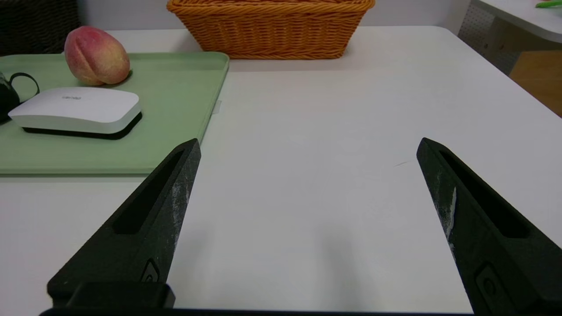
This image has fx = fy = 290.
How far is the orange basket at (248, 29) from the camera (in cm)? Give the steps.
Physical size ≈ 24.2 cm
Edge pixels: (188, 29), (354, 29)
Apparent size = 354 − 188 = 166 px
Depth = focal length × physical size / apparent size = 290 × 24.2 / 166 = 42.3 cm
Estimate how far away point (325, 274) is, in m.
0.193
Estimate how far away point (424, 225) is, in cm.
22.0
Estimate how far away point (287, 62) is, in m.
0.447
